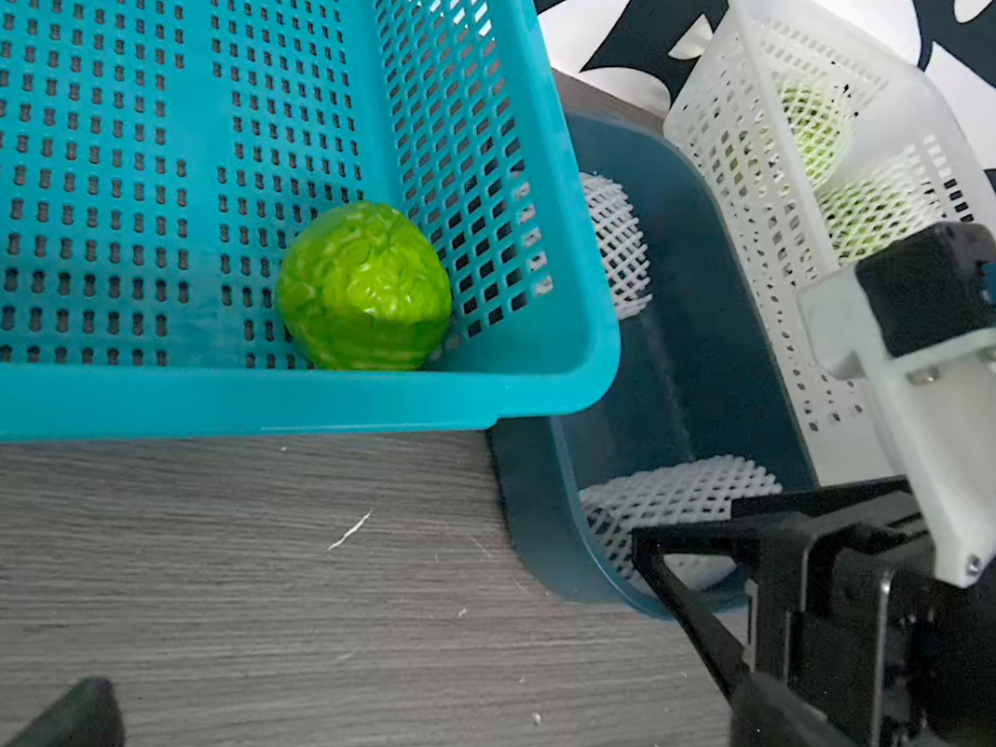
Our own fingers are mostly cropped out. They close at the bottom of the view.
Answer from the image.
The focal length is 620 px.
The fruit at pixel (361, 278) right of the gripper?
No

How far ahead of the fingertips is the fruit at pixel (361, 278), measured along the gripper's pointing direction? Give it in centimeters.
~16 centimeters

